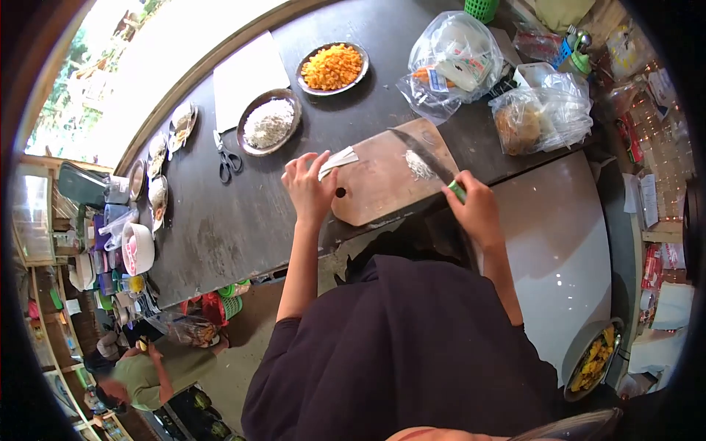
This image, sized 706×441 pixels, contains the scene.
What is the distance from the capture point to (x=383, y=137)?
434 millimetres

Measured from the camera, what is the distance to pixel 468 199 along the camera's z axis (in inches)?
12.97

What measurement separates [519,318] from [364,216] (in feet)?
1.203

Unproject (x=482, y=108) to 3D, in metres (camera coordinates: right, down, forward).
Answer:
(0.289, -0.278, 0.403)

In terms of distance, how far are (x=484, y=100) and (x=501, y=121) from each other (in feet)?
0.257

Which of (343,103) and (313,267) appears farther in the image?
(343,103)

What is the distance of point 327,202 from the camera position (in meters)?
0.406

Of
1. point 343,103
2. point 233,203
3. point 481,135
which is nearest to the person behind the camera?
point 481,135

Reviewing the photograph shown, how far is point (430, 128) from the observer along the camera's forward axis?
403 mm

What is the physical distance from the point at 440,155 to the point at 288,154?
336mm

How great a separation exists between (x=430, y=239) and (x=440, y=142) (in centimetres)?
93.3

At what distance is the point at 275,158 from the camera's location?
492mm

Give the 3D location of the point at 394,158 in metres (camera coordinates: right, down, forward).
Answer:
(0.076, -0.141, 0.431)

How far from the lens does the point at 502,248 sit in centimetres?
31.5

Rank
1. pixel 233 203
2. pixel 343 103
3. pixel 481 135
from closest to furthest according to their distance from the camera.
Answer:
pixel 481 135, pixel 343 103, pixel 233 203

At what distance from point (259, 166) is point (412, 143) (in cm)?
36.0

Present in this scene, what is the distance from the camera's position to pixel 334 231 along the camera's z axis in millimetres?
472

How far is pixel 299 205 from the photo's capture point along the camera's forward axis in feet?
1.308

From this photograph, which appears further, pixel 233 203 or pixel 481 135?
pixel 233 203

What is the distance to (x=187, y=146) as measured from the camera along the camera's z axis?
56.3 cm

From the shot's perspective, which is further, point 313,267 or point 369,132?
point 369,132

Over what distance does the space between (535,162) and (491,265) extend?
31.9cm

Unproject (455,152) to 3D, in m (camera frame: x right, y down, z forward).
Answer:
(0.209, -0.161, 0.423)
